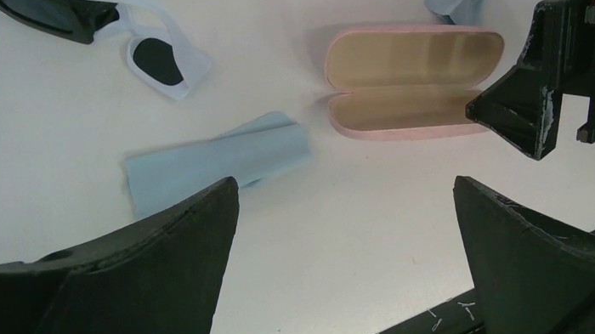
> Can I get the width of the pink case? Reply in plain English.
The breadth of the pink case is about 9.3 centimeters.
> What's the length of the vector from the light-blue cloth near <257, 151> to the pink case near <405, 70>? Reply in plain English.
The segment joining the light-blue cloth near <257, 151> and the pink case near <405, 70> has a length of 14.6 centimeters.
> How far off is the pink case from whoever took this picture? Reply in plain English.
The camera sees the pink case at a depth of 32.5 centimeters.
